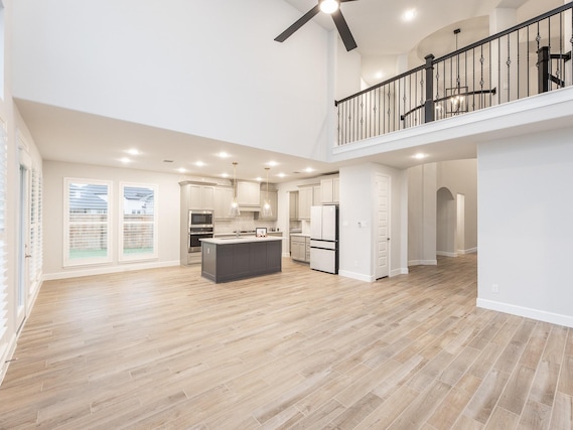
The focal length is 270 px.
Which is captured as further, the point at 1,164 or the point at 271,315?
the point at 271,315

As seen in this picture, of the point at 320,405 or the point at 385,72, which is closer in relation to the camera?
the point at 320,405

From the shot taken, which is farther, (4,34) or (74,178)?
(74,178)

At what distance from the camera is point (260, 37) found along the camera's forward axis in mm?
4998

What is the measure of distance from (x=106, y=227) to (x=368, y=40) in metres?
8.12

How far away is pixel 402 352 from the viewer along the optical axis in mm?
2821

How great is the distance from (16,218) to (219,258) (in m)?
3.38

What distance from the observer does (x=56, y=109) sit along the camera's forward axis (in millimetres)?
3373

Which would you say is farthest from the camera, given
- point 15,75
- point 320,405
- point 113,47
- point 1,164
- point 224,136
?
point 224,136

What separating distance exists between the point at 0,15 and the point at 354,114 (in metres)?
5.74

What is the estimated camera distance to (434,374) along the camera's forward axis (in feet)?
7.97

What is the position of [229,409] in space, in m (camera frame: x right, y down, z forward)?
(-0.43, 1.49, 2.06)

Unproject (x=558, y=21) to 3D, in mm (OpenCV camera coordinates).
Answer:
(6029, -4285, 5610)

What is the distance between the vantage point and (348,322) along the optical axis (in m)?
3.63

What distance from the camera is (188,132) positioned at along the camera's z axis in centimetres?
422

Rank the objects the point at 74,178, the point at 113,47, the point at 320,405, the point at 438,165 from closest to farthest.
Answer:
the point at 320,405
the point at 113,47
the point at 74,178
the point at 438,165

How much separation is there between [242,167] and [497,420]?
651cm

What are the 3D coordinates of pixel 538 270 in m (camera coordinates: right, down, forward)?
(3.62, 0.79, 3.65)

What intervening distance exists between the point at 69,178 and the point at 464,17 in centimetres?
976

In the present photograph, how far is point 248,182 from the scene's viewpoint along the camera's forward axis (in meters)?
9.37

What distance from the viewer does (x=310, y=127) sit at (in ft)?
18.9

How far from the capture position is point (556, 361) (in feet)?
8.53

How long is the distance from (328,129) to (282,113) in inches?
52.3
